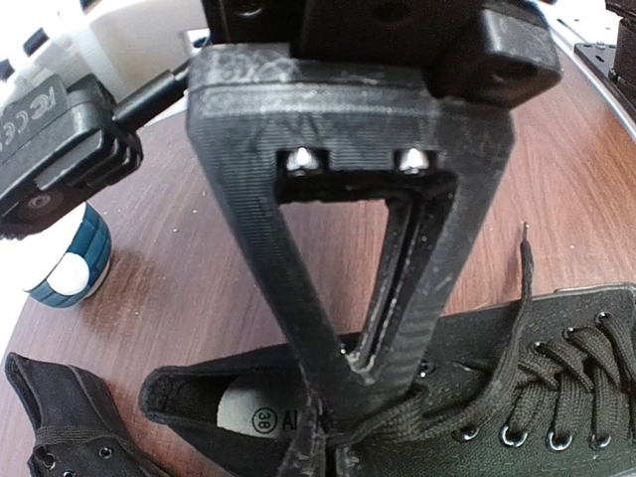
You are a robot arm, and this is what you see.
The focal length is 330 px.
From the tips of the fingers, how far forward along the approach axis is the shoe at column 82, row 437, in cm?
0.7 centimetres
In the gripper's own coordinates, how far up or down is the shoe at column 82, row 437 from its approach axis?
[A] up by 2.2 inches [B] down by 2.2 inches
[B]
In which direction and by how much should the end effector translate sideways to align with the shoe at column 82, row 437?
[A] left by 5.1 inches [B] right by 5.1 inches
[A]
